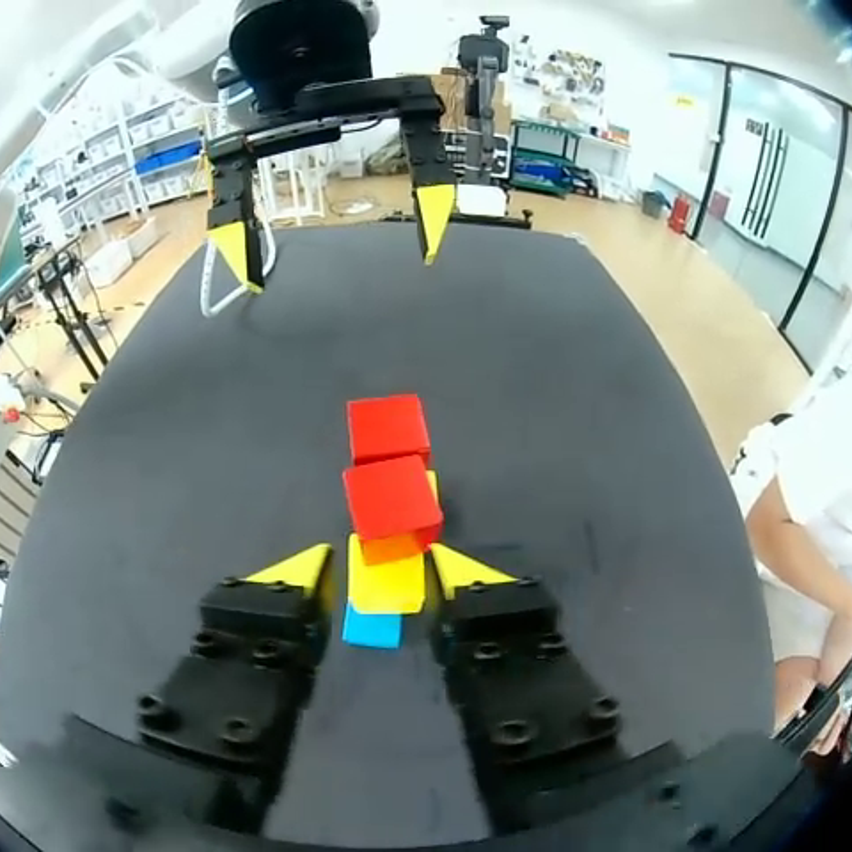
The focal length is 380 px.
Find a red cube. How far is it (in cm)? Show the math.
Location: (387, 426)
Opposite edges: (348, 429), (426, 429)
Span in pixels = 426 - 348 = 78 px
Actual span ≈ 3.1 cm
Distance from the camera = focal length × actual span / span in pixels = 380 × 3.1 / 78 = 15.1 cm
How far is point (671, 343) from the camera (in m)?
1.60
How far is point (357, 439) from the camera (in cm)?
14.7
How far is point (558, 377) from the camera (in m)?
0.34
